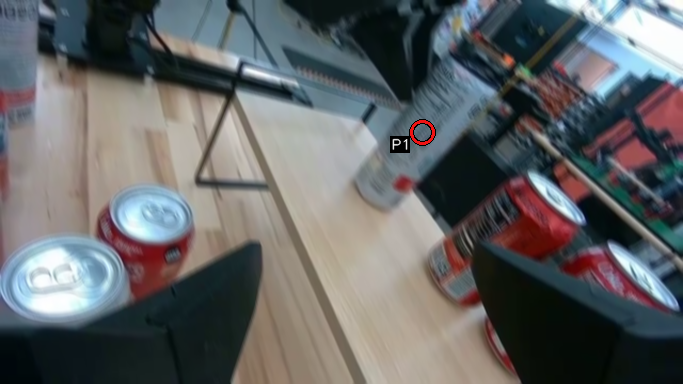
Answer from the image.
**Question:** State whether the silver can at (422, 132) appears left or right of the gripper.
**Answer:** right

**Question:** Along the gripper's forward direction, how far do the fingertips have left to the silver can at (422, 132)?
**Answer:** 20.4 cm

